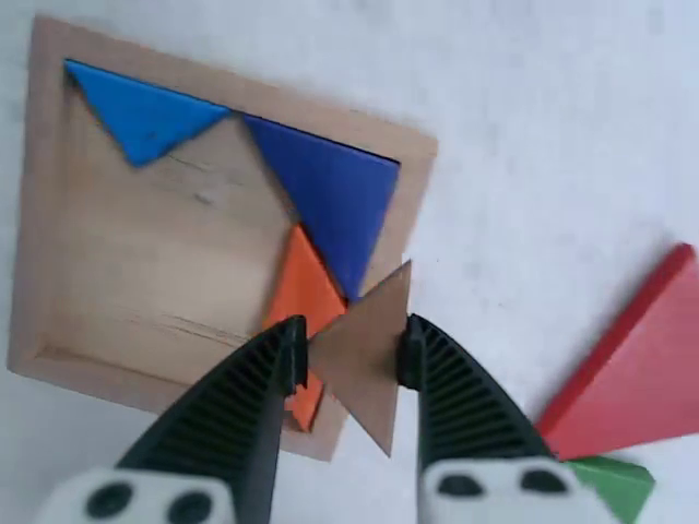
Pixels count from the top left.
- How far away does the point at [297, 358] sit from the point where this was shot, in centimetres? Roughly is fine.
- Approximately 12 centimetres
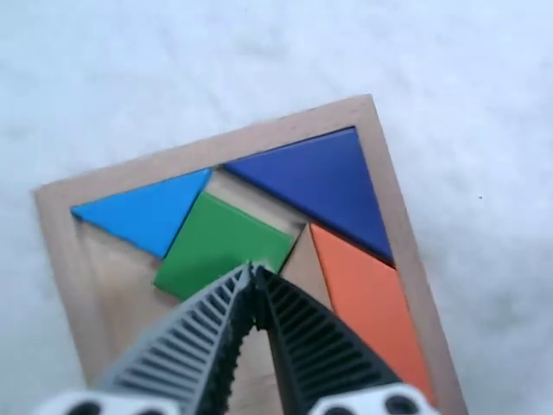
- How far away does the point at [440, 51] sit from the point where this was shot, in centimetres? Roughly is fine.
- Approximately 15 centimetres
